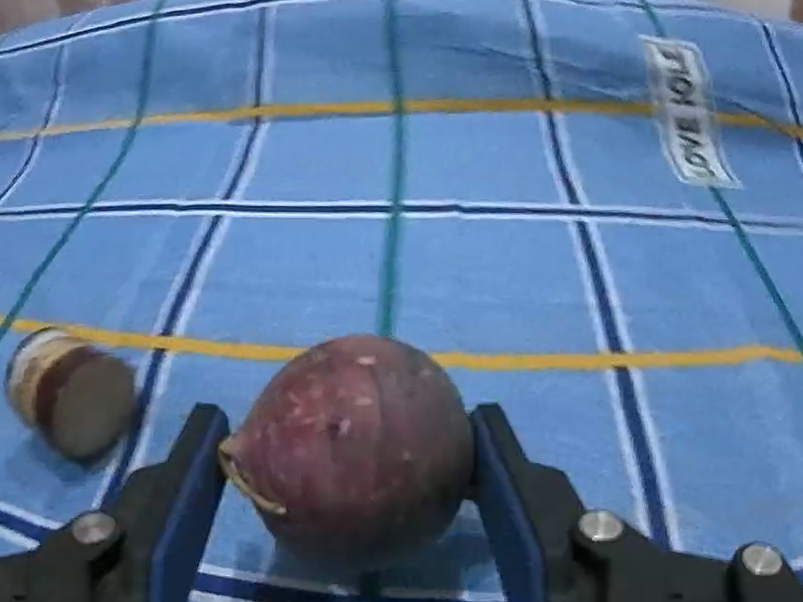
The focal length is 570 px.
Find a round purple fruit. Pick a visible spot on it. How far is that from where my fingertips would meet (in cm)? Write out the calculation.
Where the fingertips would meet: pixel (347, 431), depth ~ 12.9 cm
Round purple fruit: pixel (361, 447), depth ~ 9.3 cm
Ahead = object depth - fingertip depth = 9.3 - 12.9 = -3.6 cm
Right of the fingertips ~ 0.2 cm
Down from the fingertips ~ -0.7 cm
Total distance = sqrt(ahead**2 + right**2 + down**2) = sqrt((-3.6)**2 + 0.2**2 + (-0.7)**2) = 3.7 cm
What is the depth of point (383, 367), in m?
0.10
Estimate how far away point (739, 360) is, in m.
0.15
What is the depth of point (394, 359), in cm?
10.8
